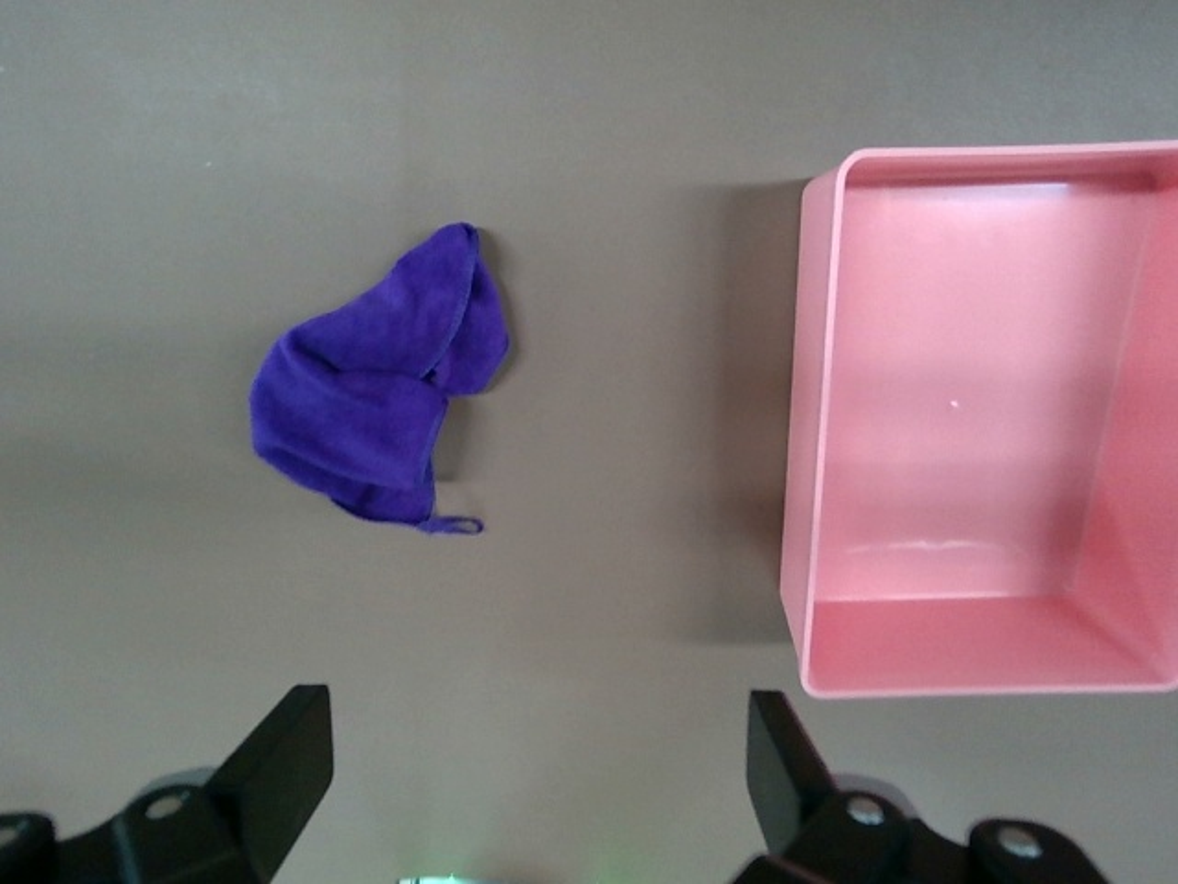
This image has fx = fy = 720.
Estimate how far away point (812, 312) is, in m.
0.418
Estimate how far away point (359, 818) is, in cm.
61.7
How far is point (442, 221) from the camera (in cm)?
45.8
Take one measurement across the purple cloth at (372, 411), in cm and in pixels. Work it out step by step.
Physical size ≈ 17.5 cm
Edges: (358, 515), (394, 265)
Apparent size = sqrt((394 - 358)^2 + (515 - 265)^2) = 253 px
